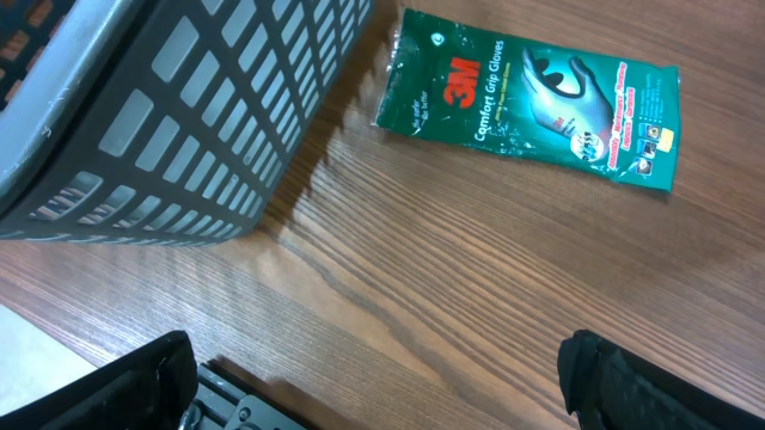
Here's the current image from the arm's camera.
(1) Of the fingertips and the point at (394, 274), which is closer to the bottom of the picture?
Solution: The fingertips.
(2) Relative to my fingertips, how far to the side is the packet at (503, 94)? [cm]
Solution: Right 12.0cm.
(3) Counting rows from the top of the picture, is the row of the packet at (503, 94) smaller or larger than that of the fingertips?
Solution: Smaller.
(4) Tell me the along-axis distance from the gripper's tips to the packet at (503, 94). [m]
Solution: 0.329m.
